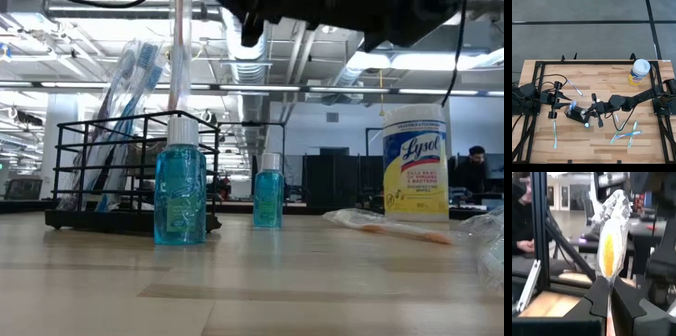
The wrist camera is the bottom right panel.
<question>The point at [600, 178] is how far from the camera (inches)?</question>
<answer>8.3 in</answer>
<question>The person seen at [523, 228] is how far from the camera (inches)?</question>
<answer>48.5 in</answer>
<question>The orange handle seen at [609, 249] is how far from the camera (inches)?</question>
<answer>4.0 in</answer>
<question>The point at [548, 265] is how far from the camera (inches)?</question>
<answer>20.8 in</answer>
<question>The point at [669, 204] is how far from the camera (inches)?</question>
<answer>10.4 in</answer>
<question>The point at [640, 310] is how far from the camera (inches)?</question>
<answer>2.5 in</answer>
